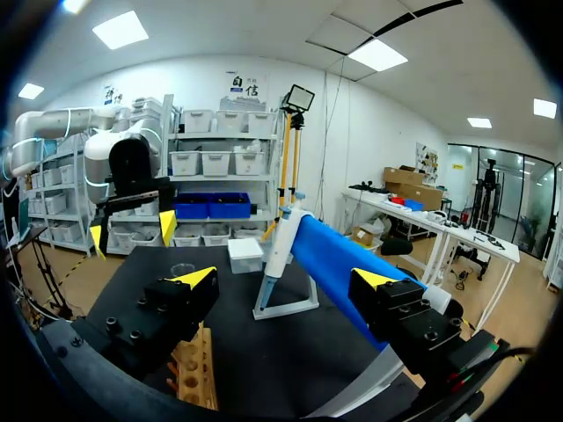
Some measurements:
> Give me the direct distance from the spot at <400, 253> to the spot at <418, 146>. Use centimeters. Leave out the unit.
332.4
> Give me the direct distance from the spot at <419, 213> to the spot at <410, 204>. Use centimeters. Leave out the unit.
14.9
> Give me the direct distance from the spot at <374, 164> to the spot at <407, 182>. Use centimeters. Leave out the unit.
73.5
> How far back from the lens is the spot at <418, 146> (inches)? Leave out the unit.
127.4
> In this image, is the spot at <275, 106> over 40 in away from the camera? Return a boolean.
True
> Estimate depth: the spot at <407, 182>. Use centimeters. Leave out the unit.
282.5
